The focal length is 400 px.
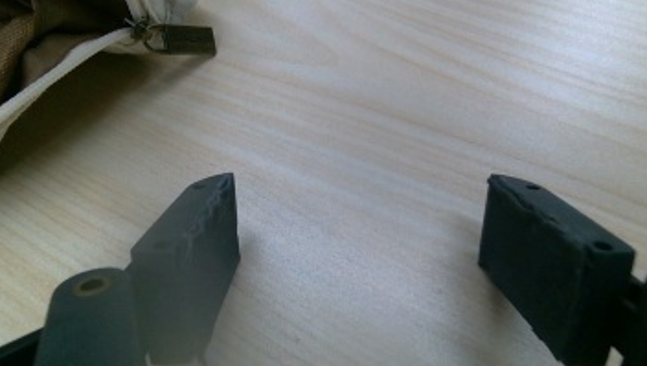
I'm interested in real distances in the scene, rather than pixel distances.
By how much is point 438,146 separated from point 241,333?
3.26 inches

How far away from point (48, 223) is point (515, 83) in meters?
0.162

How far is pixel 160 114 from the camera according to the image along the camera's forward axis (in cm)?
13.8

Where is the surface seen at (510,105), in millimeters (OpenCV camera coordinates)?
(66, -27, 140)

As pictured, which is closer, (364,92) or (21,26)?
(21,26)

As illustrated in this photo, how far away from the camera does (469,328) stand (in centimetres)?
10.4

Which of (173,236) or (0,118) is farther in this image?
(0,118)

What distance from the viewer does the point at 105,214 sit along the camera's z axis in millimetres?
120

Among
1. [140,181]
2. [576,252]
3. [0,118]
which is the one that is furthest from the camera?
[140,181]

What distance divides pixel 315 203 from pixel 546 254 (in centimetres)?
6.6

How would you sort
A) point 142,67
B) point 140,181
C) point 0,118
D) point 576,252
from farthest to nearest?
point 142,67 > point 140,181 > point 0,118 > point 576,252

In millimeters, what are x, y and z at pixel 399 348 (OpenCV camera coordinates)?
(19, 42, 101)

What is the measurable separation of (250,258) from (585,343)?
0.261ft

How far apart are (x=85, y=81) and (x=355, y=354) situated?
0.437 ft

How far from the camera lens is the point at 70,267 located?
0.112 m

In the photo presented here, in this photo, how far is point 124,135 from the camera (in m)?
0.134

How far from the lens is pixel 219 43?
0.156 m

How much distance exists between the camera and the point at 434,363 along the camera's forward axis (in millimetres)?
100

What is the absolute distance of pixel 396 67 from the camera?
0.149 m

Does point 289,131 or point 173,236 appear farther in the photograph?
point 289,131

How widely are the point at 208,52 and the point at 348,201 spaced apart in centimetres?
8.1

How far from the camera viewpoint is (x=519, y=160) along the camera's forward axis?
12.9 cm

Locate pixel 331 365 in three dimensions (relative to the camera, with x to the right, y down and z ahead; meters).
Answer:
(0.002, 0.045, 0.099)
